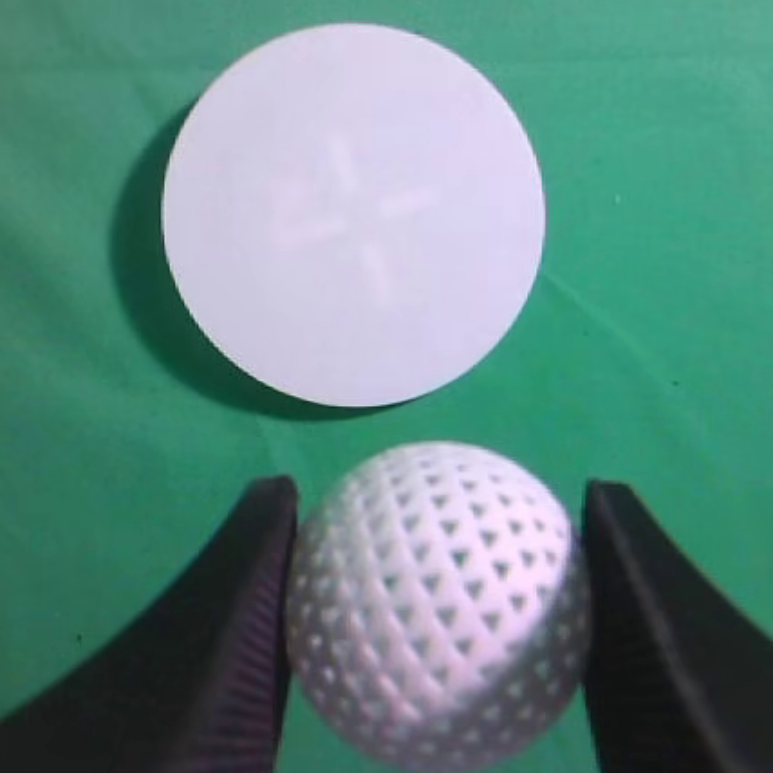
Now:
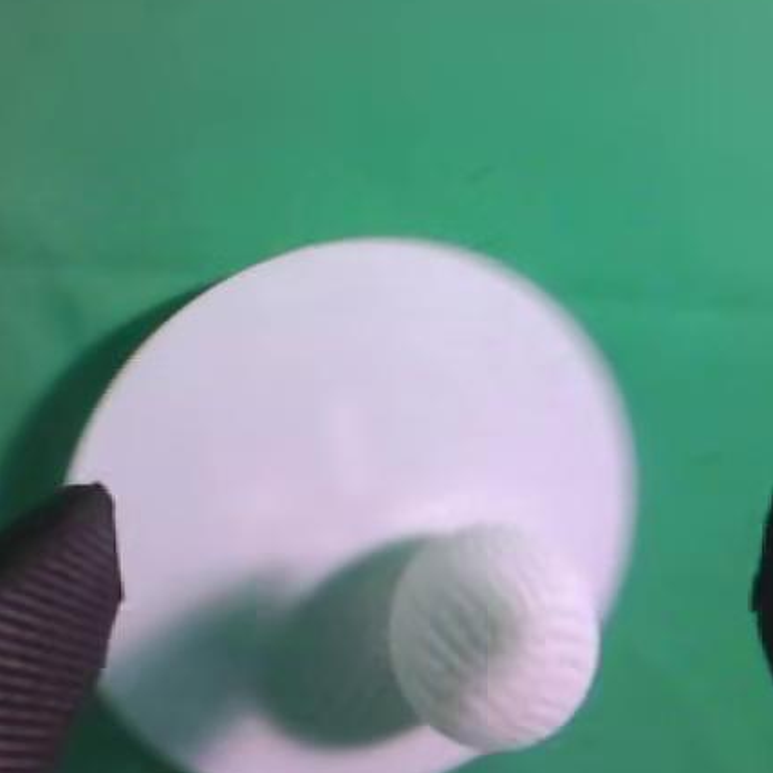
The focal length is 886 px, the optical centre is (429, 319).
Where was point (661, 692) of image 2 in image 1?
[608, 338]
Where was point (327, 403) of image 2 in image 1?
[347, 139]
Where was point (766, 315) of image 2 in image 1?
[656, 53]
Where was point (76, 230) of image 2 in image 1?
[170, 44]
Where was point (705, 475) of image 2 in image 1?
[623, 175]
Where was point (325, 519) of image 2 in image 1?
[354, 223]
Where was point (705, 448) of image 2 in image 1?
[621, 155]
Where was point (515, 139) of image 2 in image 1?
out of view
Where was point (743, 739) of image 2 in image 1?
[673, 369]
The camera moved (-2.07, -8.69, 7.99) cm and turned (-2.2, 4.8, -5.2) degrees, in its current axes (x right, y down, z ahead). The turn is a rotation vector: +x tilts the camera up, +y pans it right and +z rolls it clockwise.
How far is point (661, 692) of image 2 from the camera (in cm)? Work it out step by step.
Match in image 1: (608, 338)
Lens distortion: small
Without the rotation = (608, 338) rotated by (2.2, -4.8, 5.2) degrees = (531, 317)
Disparity in y = 317 - 692 = -375 px
Pixels from centre = 317 - 319 = -2 px
Depth = (focal length · move down - pixels from centre · move ahead) / disparity = (886 · (-8.69) - (-2) · 7.99) / (-375) = (-7699.34 - (-15.98)) / (-375) = -7683.36 / (-375) = 20.5 cm
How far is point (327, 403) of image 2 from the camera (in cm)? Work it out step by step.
Match in image 1: (347, 139)
Lens distortion: small
Without the rotation = (347, 139) rotated by (2.2, -4.8, 5.2) degrees = (289, 91)
Disparity in y = 91 - 403 = -312 px
Pixels from centre = 91 - 319 = -228 px
Depth = (focal length · move down - pixels from centre · move ahead) / disparity = (886 · (-8.69) - (-228) · 7.99) / (-312) = (-7699.34 - (-1821.72)) / (-312) = -5877.62 / (-312) = 18.8 cm
